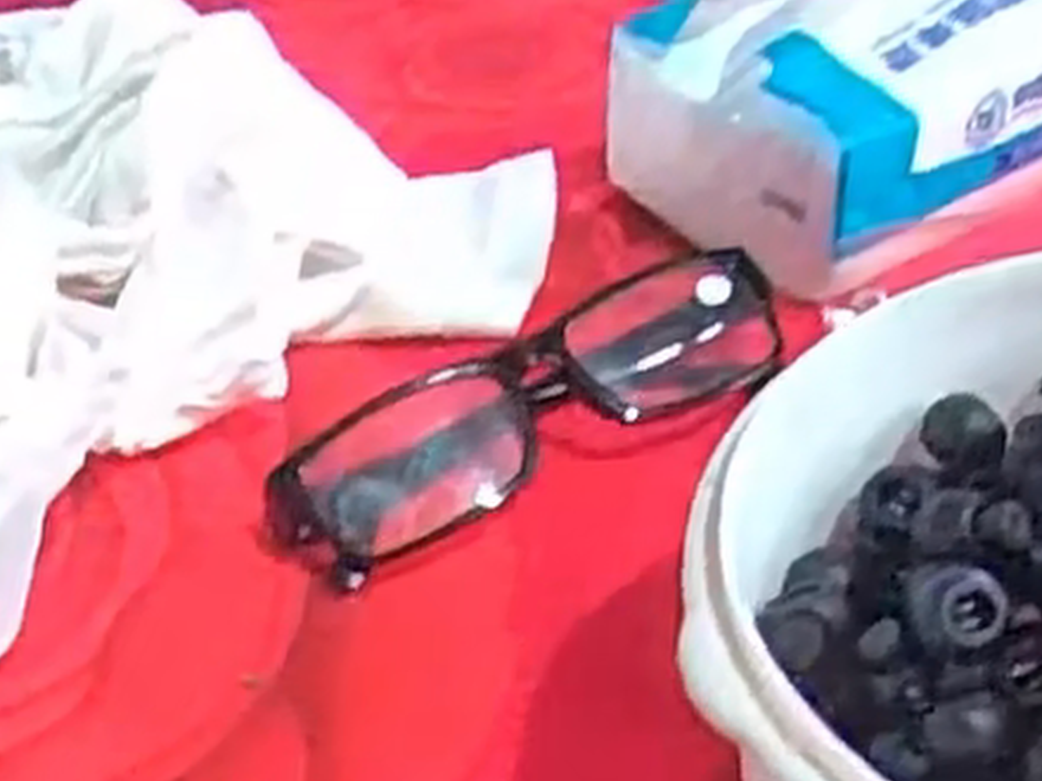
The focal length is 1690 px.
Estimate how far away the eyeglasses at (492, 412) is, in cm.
41.1
